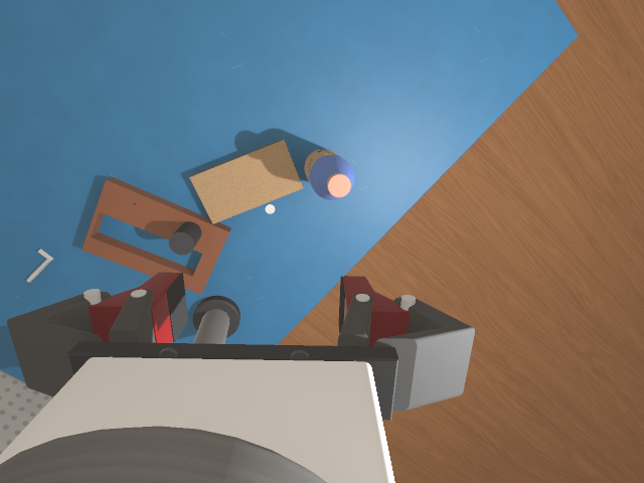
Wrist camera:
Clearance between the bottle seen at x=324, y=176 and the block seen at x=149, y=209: 0.17 m
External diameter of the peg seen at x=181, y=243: 0.04 m
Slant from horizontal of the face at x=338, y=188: 0°
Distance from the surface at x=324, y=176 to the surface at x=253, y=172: 0.18 m
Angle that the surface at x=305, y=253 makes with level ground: 0°
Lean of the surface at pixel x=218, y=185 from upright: 90°
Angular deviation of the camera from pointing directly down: 20°
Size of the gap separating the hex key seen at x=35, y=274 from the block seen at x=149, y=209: 0.07 m
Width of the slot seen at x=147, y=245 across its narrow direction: 0.05 m
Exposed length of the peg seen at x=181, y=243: 0.06 m
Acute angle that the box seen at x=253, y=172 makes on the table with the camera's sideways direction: 21°
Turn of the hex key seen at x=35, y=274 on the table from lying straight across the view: 42°
